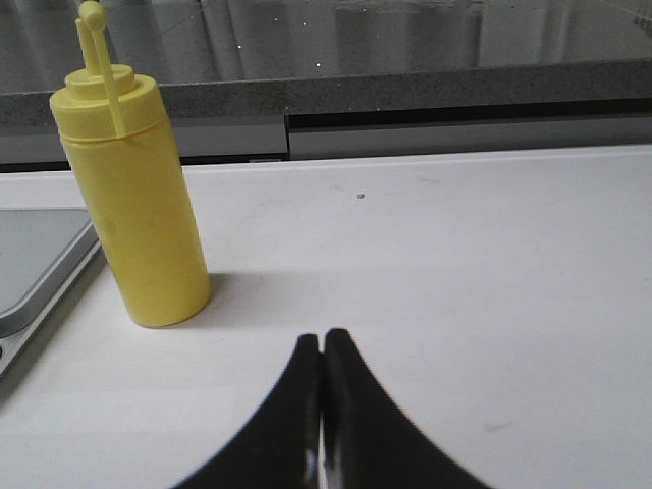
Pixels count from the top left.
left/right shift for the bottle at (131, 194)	Left by 11.8 cm
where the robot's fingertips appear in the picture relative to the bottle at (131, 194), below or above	Below
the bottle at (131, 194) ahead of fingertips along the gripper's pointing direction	18.9 cm
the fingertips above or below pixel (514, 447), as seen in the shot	Above
